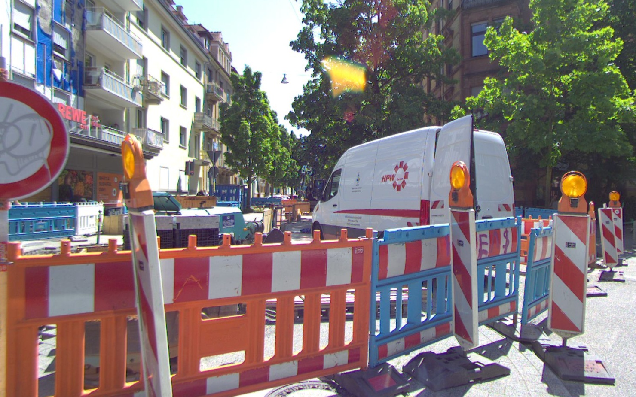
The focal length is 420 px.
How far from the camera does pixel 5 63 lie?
1575 centimetres

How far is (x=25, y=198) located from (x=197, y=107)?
135 feet

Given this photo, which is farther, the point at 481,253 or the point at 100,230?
the point at 100,230

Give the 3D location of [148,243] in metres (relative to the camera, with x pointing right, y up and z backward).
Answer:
(-1.94, -0.49, -4.88)

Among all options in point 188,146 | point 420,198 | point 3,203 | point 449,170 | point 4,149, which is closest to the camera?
point 4,149

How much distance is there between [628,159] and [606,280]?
44.6ft

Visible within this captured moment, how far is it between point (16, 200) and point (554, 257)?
431cm

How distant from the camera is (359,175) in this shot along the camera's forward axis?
9.25 meters

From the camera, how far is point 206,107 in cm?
4422

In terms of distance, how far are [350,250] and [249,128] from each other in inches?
1104

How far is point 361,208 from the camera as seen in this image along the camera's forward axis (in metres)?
9.01

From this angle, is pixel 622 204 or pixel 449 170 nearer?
pixel 449 170

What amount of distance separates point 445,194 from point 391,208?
148 centimetres

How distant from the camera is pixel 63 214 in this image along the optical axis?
251 cm

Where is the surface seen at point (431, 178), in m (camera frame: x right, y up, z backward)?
(1.88, 0.33, -6.96)

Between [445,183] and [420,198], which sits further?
[420,198]

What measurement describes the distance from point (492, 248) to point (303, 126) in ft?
81.7

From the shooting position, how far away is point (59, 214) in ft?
8.20

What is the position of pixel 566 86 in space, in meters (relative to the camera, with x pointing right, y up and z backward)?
(8.57, 3.71, -14.34)

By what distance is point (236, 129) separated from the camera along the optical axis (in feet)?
116

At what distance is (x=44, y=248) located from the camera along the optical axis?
11998 millimetres

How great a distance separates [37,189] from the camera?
7.13 ft

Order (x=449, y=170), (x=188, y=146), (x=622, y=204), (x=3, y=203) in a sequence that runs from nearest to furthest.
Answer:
1. (x=3, y=203)
2. (x=449, y=170)
3. (x=622, y=204)
4. (x=188, y=146)
